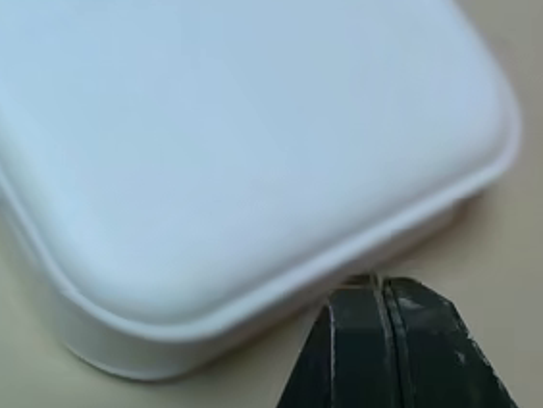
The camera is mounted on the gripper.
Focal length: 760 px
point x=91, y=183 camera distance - 11 centimetres
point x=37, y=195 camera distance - 11 centimetres
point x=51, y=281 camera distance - 11 centimetres
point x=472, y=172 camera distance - 13 centimetres
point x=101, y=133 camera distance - 11 centimetres
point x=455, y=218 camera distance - 15 centimetres
